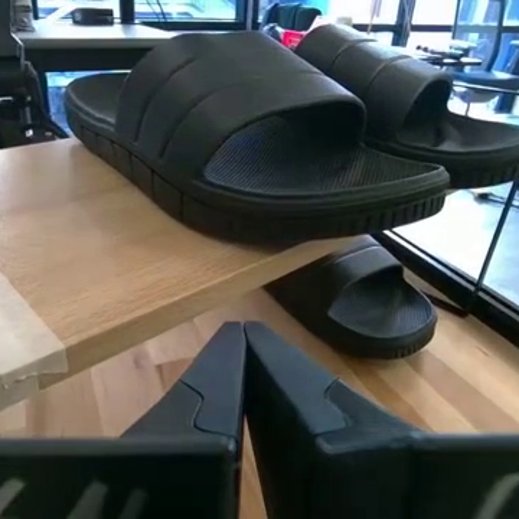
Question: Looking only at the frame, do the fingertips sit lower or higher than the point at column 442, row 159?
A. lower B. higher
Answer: A

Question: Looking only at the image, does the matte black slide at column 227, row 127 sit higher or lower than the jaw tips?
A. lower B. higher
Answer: B

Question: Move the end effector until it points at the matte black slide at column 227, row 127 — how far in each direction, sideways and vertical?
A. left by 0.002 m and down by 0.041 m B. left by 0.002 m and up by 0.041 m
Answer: B

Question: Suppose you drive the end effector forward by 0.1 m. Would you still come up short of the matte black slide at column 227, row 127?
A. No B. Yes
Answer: A

